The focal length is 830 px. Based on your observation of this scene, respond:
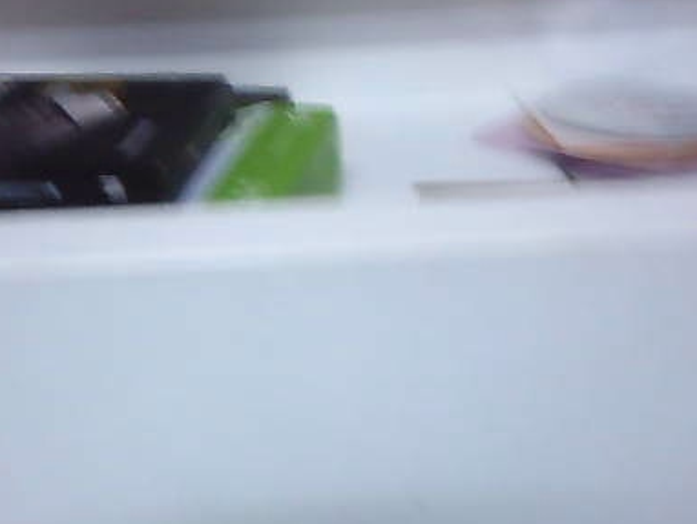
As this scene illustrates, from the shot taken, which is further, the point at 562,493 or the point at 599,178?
the point at 599,178

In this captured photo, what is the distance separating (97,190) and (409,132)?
0.248 meters

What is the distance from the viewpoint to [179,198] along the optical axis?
33.0 centimetres

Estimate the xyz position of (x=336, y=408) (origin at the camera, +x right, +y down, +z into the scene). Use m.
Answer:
(-0.002, 0.028, 0.158)

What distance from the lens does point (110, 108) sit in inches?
14.03

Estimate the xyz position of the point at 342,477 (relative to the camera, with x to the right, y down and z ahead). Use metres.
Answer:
(-0.001, 0.044, 0.165)

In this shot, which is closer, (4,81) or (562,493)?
(562,493)

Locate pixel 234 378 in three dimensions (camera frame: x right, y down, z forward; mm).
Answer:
(-22, 22, 154)

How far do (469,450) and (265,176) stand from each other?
0.208 meters

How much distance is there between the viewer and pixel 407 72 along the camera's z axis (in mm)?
565

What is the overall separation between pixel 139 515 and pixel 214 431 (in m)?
0.027

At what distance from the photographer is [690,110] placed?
1.707 ft

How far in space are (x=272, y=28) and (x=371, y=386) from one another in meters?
0.429

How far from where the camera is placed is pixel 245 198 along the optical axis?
331 mm

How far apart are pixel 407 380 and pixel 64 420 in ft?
0.219

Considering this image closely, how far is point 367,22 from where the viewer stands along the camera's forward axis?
1.799 feet

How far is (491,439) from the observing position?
16.3cm

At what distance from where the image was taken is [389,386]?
157mm

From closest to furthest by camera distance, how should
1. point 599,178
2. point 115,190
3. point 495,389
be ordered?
point 495,389, point 115,190, point 599,178

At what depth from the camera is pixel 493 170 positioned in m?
0.473

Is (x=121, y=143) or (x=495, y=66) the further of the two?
(x=495, y=66)

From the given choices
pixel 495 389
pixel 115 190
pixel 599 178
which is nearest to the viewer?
pixel 495 389

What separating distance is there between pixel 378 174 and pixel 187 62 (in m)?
0.168
